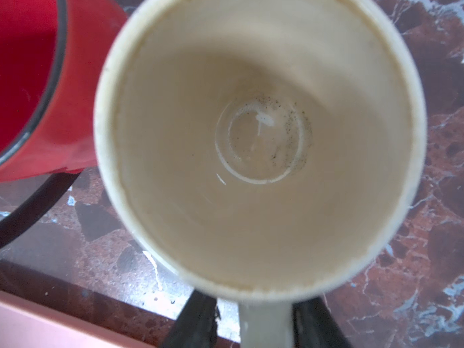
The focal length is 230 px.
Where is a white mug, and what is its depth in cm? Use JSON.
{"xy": [260, 117], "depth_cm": 13.6}
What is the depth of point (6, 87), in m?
0.119
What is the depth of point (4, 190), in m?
0.153
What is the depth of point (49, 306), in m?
0.153
